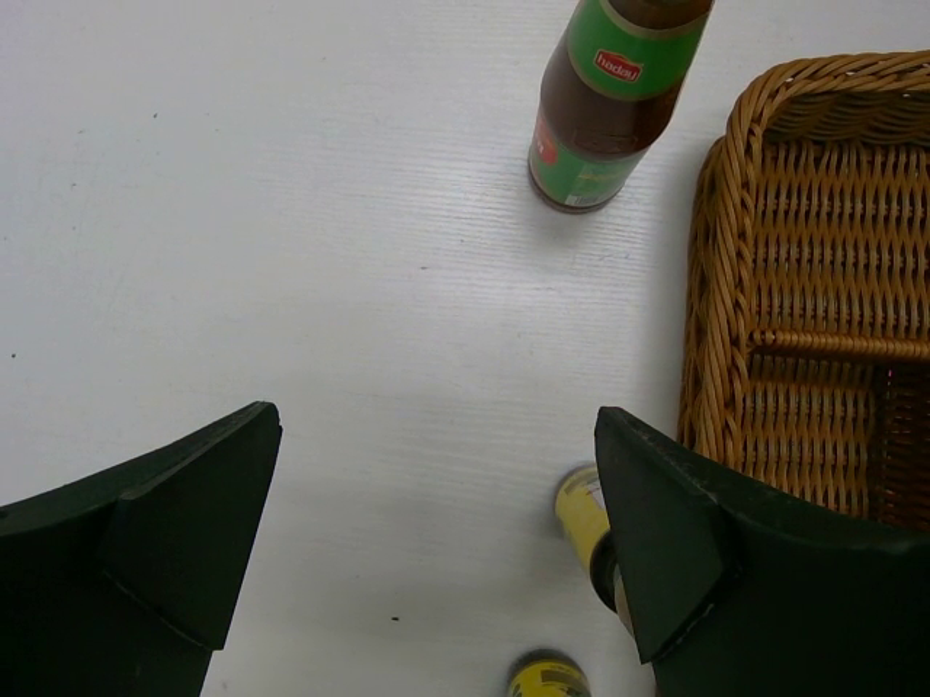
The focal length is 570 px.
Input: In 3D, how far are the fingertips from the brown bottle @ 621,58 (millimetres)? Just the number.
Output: 120
